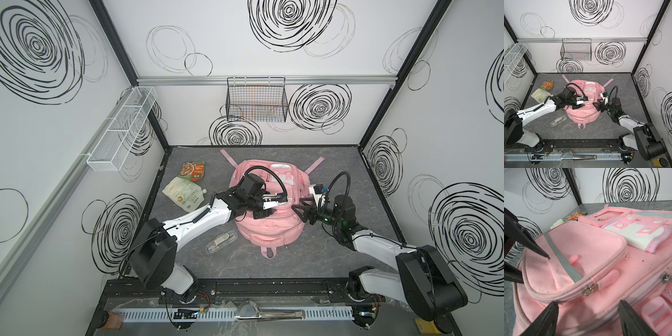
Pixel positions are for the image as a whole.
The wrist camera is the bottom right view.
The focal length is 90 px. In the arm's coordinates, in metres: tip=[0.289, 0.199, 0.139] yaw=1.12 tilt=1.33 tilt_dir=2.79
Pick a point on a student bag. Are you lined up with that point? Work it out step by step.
Student bag: at (645, 258)
Spot straight below the gripper: (588, 306)
Error right in the image ≈ 0.078 m
Error up in the image ≈ 0.051 m
Image right, in the arm's axes = (cos(yaw), sin(yaw)) = (cos(1.12), sin(1.12)) = (0.436, 0.900)
Image up, in the arm's axes = (-sin(yaw), cos(yaw)) = (-0.900, 0.436)
Move = error right · image right + error up · image up = 0.078 · (0.436, 0.900) + 0.051 · (-0.900, 0.436) = (-0.012, 0.092) m
New position = tip + move = (0.289, 0.199) + (-0.012, 0.092) = (0.277, 0.291) m
Length of the move = √((-0.012)² + 0.092²) = 0.093 m
Lined up (within 0.02 m)? 0.093 ≥ 0.02, so no
